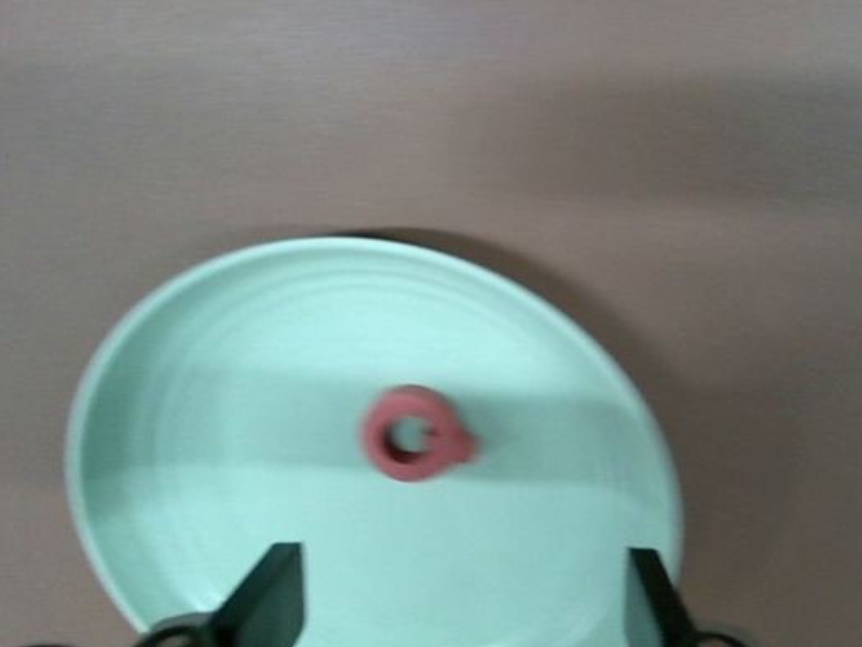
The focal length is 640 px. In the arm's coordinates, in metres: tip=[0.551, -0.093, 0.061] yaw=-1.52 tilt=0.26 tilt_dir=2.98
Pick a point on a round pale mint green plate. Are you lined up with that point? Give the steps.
Round pale mint green plate: at (518, 636)
Going straight down, the gripper lands at: (485, 463)
Error right in the picture ≈ 0.010 m
Error up in the picture ≈ -0.075 m
Picture right, in the arm's axes = (cos(yaw), sin(yaw)) = (cos(-1.52), sin(-1.52)) = (0.051, -0.999)
Picture up, in the arm's axes = (-sin(yaw), cos(yaw)) = (0.999, 0.051)
Move = error right × picture right + error up × picture up = 0.010 × (0.051, -0.999) + (-0.075) × (0.999, 0.051) = (-0.074, -0.014) m
Goal = tip + move = (0.551, -0.093) + (-0.074, -0.014) = (0.477, -0.107) m
Distance to move = √((-0.074)² + (-0.014)²) = 0.075 m
Lined up (within 0.02 m)? 0.075 ≥ 0.02, so no
